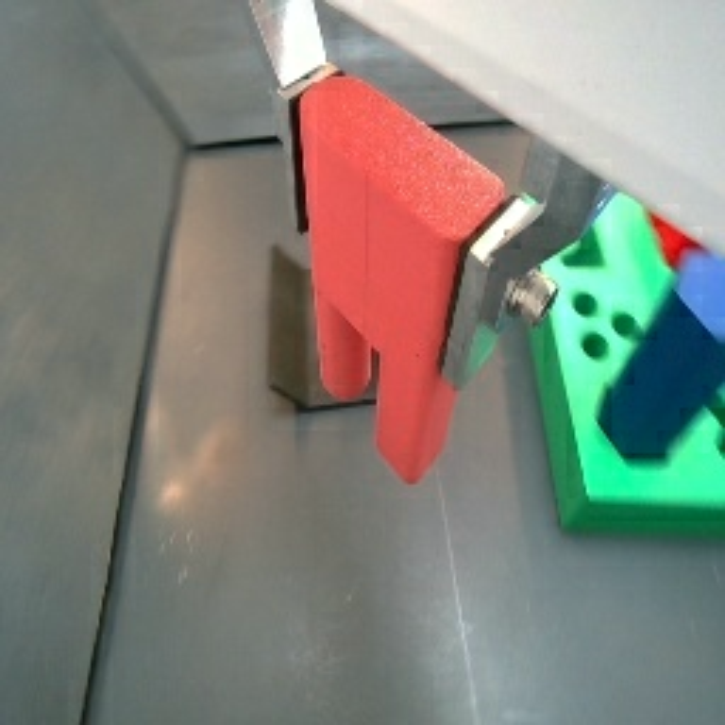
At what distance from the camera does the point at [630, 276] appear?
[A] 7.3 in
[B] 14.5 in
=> B
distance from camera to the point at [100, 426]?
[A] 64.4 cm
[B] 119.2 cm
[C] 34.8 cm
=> C
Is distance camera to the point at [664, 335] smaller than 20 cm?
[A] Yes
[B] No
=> B
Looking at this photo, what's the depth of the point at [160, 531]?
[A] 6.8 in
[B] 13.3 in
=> B
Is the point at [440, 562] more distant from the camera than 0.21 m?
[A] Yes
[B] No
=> A
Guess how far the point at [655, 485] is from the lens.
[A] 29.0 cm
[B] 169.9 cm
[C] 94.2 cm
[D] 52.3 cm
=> A
